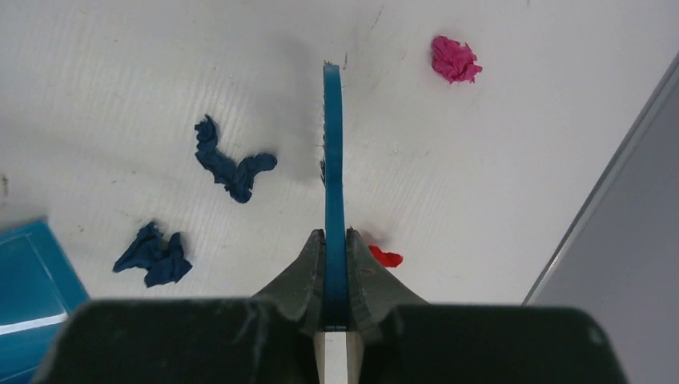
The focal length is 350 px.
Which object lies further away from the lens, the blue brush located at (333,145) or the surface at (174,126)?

the surface at (174,126)

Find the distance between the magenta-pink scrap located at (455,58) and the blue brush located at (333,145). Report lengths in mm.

184mm

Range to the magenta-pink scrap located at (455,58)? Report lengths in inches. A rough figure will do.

10in

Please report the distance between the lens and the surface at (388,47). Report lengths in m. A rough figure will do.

0.27m

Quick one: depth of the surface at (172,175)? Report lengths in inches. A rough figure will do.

11in

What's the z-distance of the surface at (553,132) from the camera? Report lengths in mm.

326mm

